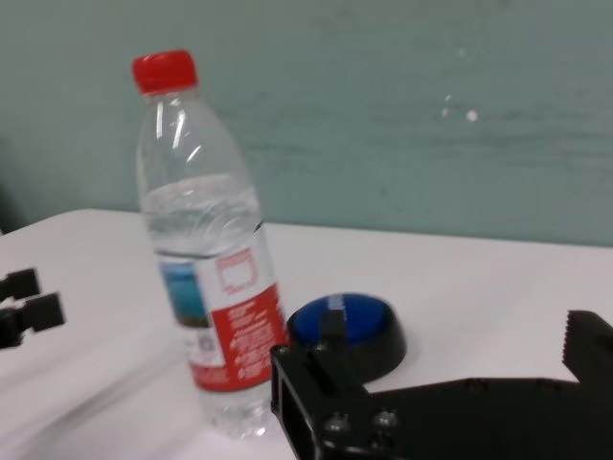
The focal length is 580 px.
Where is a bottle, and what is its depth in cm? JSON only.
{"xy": [206, 259], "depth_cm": 31.1}
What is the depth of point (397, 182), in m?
0.618
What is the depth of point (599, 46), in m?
0.461
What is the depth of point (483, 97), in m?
0.530
